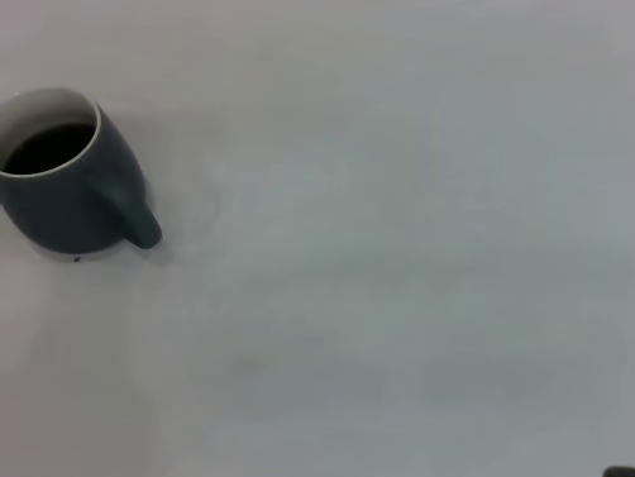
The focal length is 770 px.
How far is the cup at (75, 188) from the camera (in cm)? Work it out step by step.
True size ≈ 11.2 cm
Endpoints: (59, 89), (87, 253)
Size in pixels = √((87 - 59)² + (253 - 89)²) = 166 px
Depth = focal length × true size / size in pixels = 770 × 11.2 / 166 = 52.0 cm
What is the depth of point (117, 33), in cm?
66.8
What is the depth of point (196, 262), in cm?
55.4
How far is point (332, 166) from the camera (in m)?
0.601
